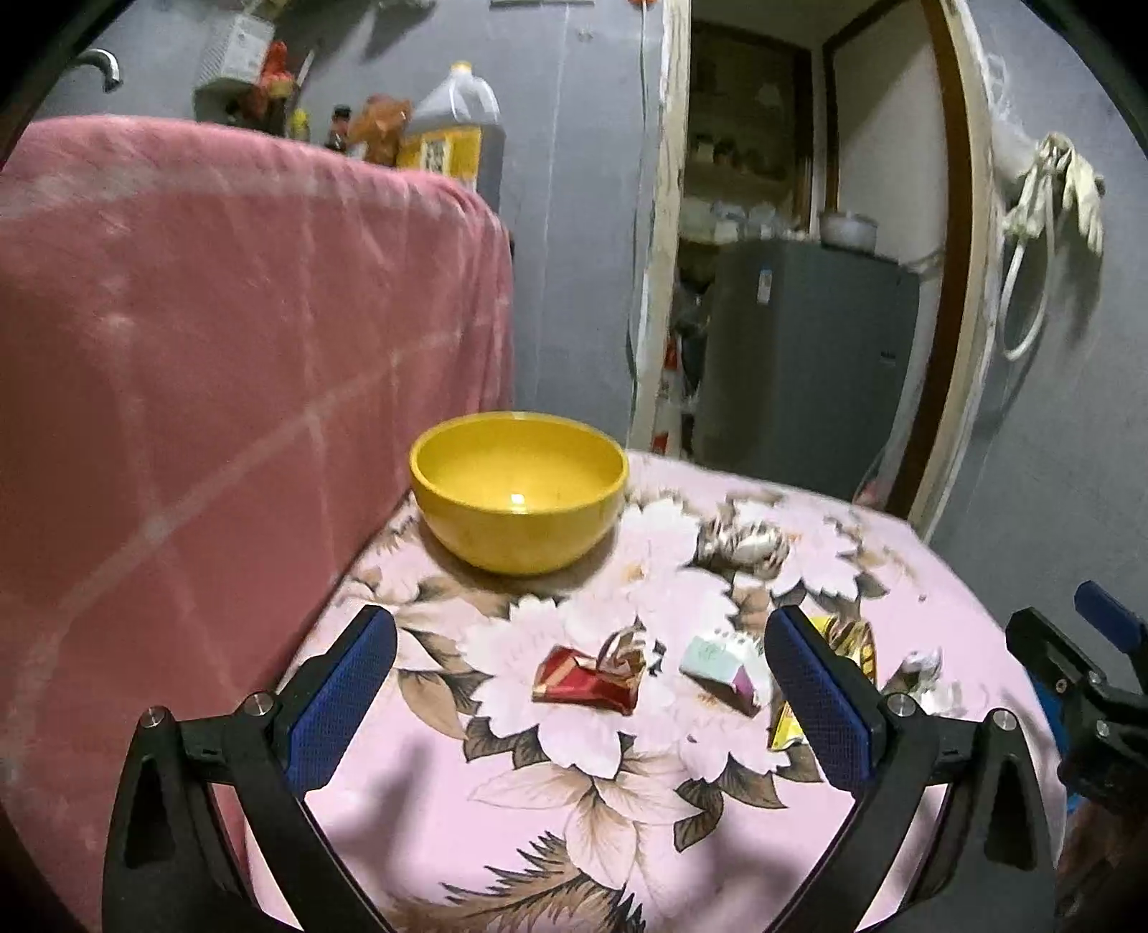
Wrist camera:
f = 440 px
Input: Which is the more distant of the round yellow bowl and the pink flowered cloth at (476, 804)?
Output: round yellow bowl
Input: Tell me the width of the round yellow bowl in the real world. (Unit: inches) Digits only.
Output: 4.6
